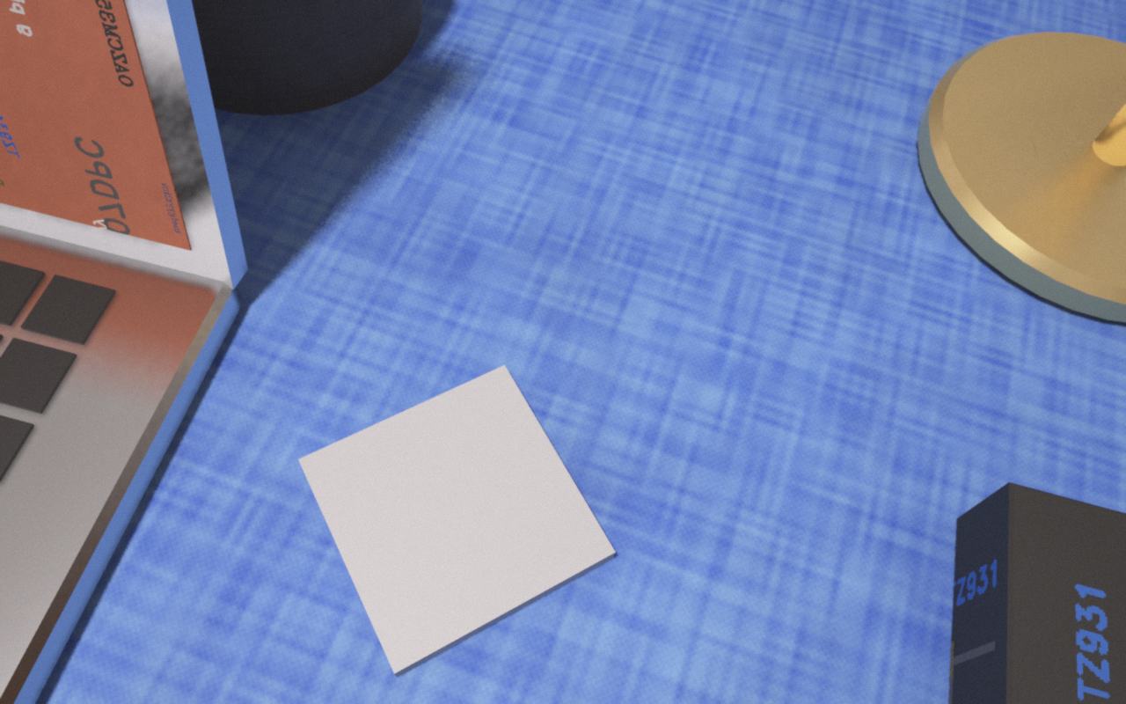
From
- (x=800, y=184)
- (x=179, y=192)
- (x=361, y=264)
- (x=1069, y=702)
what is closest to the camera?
(x=1069, y=702)

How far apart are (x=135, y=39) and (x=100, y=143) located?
0.108 ft

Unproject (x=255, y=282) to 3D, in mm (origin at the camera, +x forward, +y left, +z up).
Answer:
(236, 83, 19)

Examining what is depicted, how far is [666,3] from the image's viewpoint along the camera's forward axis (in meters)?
0.30

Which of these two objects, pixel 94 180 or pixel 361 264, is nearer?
pixel 94 180

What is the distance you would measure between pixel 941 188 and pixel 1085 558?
0.385 ft

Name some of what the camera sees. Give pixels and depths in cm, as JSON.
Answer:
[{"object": "tile", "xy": [453, 517], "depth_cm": 20.3}]

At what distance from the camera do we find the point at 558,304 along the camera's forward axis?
239 mm

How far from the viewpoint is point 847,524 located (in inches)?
8.41

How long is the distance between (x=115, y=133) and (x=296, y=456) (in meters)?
0.08

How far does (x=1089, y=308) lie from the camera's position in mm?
243

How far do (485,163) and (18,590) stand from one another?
0.16 metres

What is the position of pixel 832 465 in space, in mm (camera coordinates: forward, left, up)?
(221, -68, -29)

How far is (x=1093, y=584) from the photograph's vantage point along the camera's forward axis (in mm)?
182

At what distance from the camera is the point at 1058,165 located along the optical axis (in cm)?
25.7

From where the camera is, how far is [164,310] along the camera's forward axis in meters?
0.22

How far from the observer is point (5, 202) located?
218mm

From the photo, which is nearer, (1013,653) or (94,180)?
(1013,653)
